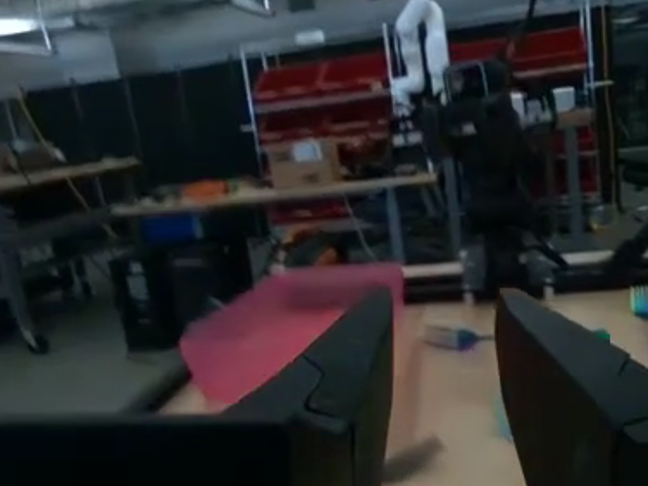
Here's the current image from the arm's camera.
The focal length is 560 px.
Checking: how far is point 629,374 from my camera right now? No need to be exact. 0.07m, roughly.
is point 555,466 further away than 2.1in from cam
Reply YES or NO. YES
